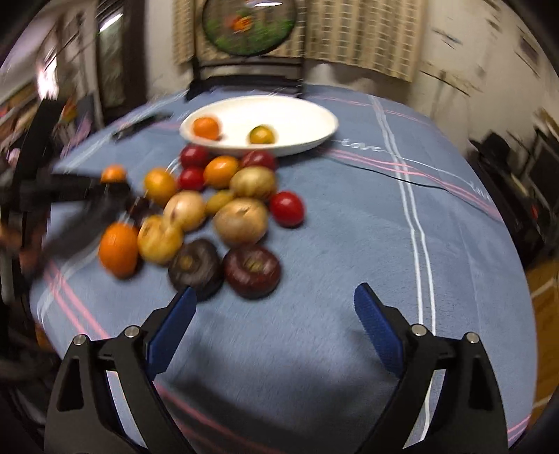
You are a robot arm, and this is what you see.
<question>If the orange at x=117, y=253 and the dark red fruit at x=286, y=205 were packed into a tray keeping their left-to-right order from the photo, which end would the orange at x=117, y=253 go in, right or left?</question>
<answer>left</answer>
<question>Which half of the photo should I crop off to remove the orange at x=117, y=253, left or right?</question>
<answer>left</answer>
